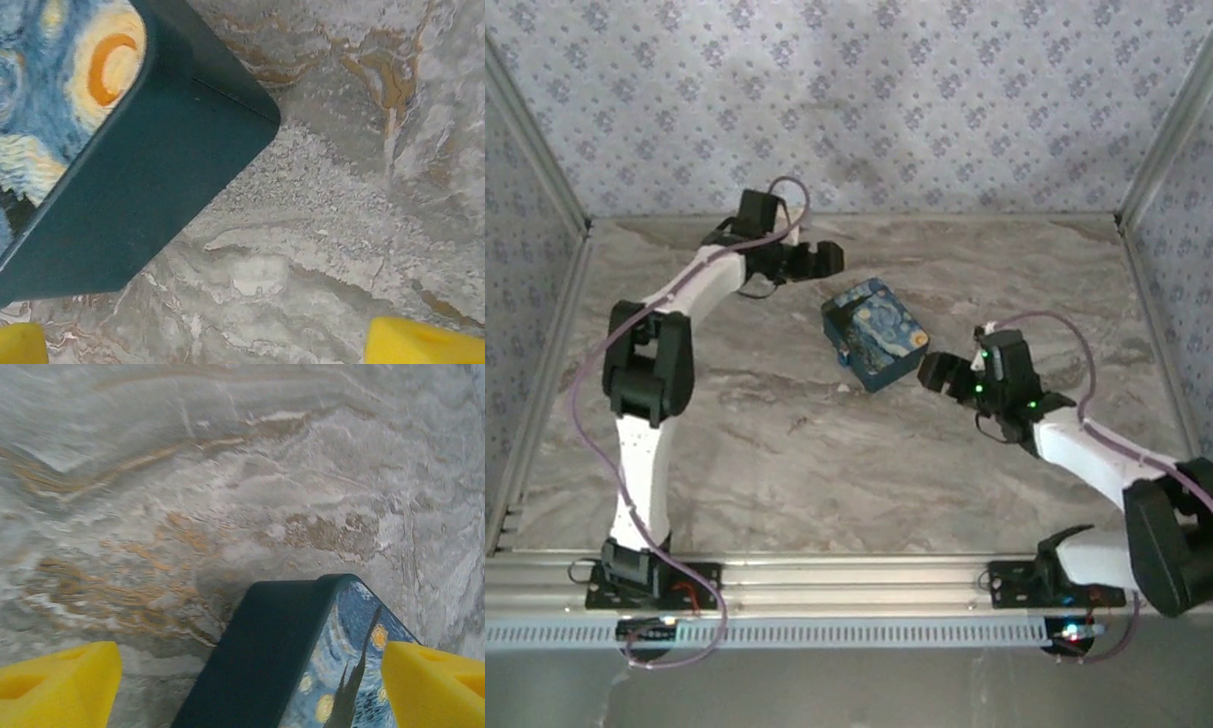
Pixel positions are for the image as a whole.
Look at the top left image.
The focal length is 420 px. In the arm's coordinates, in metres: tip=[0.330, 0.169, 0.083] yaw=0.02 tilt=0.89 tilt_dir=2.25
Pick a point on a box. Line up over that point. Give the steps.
Box: at (115, 150)
Going straight down, the gripper lands at: (322, 314)
Gap right in the picture ~ -0.029 m
Gap up in the picture ~ 0.050 m
Picture right, in the arm's axes = (cos(yaw), sin(yaw)) = (cos(0.02), sin(0.02)) = (1.000, 0.020)
Picture up, in the arm's axes = (-sin(yaw), cos(yaw)) = (-0.020, 1.000)
Move = gap right * picture right + gap up * picture up = -0.029 * (1.000, 0.020) + 0.050 * (-0.020, 1.000) = (-0.030, 0.049) m
Goal = tip + move = (0.330, 0.169) + (-0.030, 0.049) = (0.300, 0.218) m
Distance to move = sqrt((-0.030)**2 + 0.049**2) = 0.057 m
Lined up before the move (within 0.02 m)? 0.057 >= 0.02, so no
